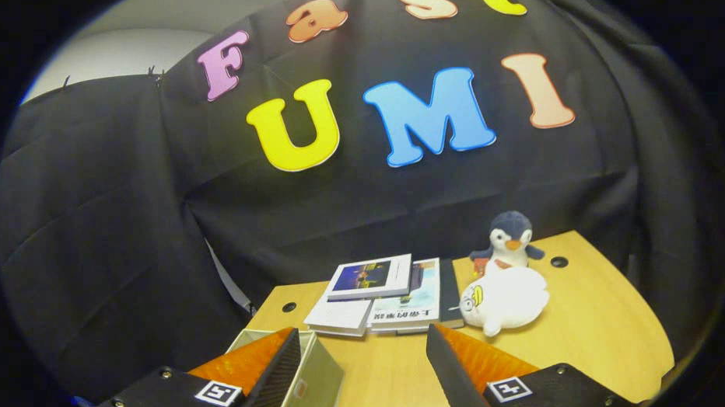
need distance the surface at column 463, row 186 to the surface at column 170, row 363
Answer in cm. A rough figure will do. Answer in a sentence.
The 3D distance between the surface at column 463, row 186 and the surface at column 170, row 363 comes to 133 centimeters.

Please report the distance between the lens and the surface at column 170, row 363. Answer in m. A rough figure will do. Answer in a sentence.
The surface at column 170, row 363 has a depth from the camera of 0.58 meters.

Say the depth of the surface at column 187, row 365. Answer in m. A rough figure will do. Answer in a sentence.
Along the camera's viewing axis, the surface at column 187, row 365 is 0.64 meters out.

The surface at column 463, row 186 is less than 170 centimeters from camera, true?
Yes.

